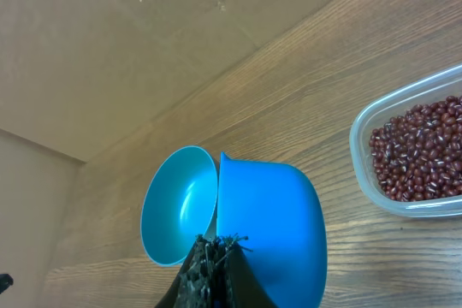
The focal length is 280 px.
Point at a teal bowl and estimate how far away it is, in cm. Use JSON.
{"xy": [179, 208], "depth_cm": 46.0}
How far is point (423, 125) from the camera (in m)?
0.25
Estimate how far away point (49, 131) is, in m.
0.85
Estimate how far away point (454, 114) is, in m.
0.24
